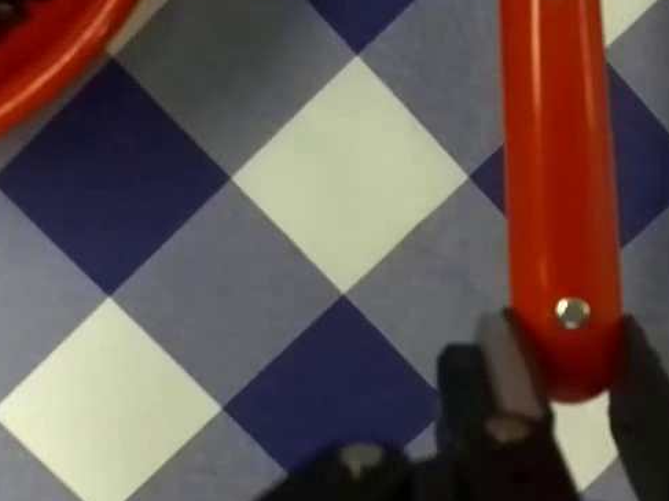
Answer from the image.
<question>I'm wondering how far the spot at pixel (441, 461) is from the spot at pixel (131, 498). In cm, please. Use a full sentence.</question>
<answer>The real-world distance between the spot at pixel (131, 498) and the spot at pixel (441, 461) is approximately 15.8 cm.</answer>
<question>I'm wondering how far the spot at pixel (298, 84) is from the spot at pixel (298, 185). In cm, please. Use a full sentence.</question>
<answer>The real-world distance between the spot at pixel (298, 185) and the spot at pixel (298, 84) is approximately 2.5 cm.</answer>
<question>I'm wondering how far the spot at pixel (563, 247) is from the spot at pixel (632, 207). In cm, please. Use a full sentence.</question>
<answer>The real-world distance between the spot at pixel (632, 207) and the spot at pixel (563, 247) is approximately 10.0 cm.</answer>
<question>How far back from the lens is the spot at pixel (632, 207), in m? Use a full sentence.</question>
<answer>In camera coordinates, the spot at pixel (632, 207) has a depth of 0.250 m.</answer>
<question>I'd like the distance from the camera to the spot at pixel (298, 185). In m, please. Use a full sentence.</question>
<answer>The camera sees the spot at pixel (298, 185) at a depth of 0.251 m.</answer>
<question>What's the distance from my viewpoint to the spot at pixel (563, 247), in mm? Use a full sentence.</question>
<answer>Along the camera's viewing axis, the spot at pixel (563, 247) is 158 mm out.</answer>
